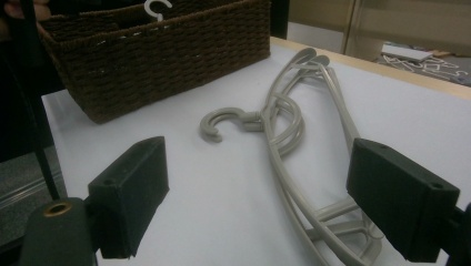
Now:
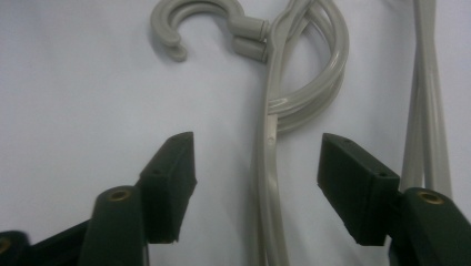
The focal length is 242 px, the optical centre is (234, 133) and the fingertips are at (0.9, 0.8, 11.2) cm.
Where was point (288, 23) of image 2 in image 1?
[268, 110]
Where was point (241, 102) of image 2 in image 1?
[256, 150]
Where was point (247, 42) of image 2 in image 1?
[250, 124]
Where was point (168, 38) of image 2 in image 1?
[211, 130]
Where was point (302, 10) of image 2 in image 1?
[274, 104]
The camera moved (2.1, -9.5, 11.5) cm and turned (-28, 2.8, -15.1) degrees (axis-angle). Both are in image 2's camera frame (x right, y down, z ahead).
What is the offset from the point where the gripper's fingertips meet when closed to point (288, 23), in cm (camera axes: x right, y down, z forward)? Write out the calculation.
Same point in image 1: (268, 110)
Lens distortion: small
Without the rotation = (268, 110) rotated by (28, -2.8, 15.1) degrees = (284, -14)
Shift in y = -14 − 23 = -37 px
Pixels from centre = -14 − 133 = -147 px
Depth = (focal length × move down − pixels from centre × move ahead) ÷ shift = (242 × (-9.5) − (-147) × 11.5) ÷ (-37) = (-2299 − (-1690.5)) ÷ (-37) = -608.5 ÷ (-37) = 16.4 cm
Right of the camera = (x − centre x) × depth ÷ focal length = (288 − 234) × 16.4 ÷ 242 = 3.7 cm
Down from the camera = (y − centre y) × depth ÷ focal length = (23 − 133) × 16.4 ÷ 242 = -7.5 cm
From the fingertips = (right, down, depth) − fingertips = (3.7, -7.5, 16.4) − (0.9, 0.8, 11.2) = (2.8, -8.3, 5.2) cm
Would closing now pinch that exact spot? no
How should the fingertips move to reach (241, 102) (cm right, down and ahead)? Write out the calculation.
Same point in image 1: (256, 150)
Lens distortion: small
Without the rotation = (256, 150) rotated by (28, -2.8, 15.1) degrees = (256, 31)
Shift in y = 31 − 102 = -71 px
Pixels from centre = 31 − 133 = -102 px
Depth = (focal length × move down − pixels from centre × move ahead) ÷ shift = (242 × (-9.5) − (-102) × 11.5) ÷ (-71) = (-2299 − (-1173)) ÷ (-71) = -1126 ÷ (-71) = 15.9 cm
Right of the camera = (x − centre x) × depth ÷ focal length = (241 − 234) × 15.9 ÷ 242 = 0.5 cm
Down from the camera = (y − centre y) × depth ÷ focal length = (102 − 133) × 15.9 ÷ 242 = -2.0 cm
From the fingertips = (right, down, depth) − fingertips = (0.5, -2.0, 15.9) − (0.9, 0.8, 11.2) = (-0.4, -2.8, 4.7) cm
Would closing now pinch that exact spot? no
